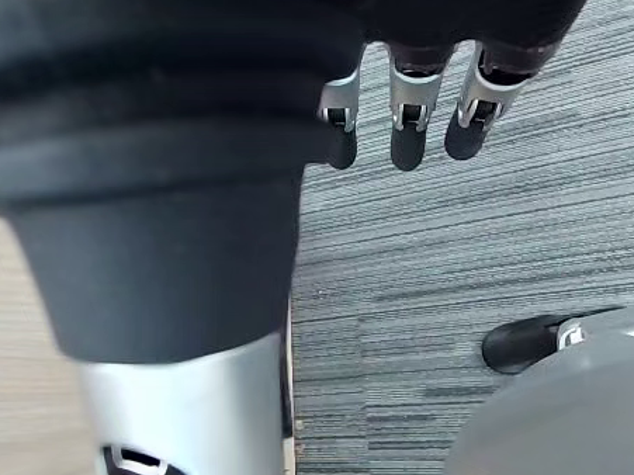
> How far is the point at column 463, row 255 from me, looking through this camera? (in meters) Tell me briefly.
The point at column 463, row 255 appears at a camera distance of 0.599 m.
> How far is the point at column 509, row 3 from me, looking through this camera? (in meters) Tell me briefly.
The point at column 509, row 3 appears at a camera distance of 0.072 m.
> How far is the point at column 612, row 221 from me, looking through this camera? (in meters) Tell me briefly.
The point at column 612, row 221 appears at a camera distance of 0.525 m.
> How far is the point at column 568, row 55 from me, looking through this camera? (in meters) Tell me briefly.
The point at column 568, row 55 appears at a camera distance of 0.601 m.
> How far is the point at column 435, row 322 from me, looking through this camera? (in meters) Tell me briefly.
The point at column 435, row 322 appears at a camera distance of 0.593 m.
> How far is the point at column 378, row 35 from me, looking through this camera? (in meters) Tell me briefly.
The point at column 378, row 35 appears at a camera distance of 0.079 m.
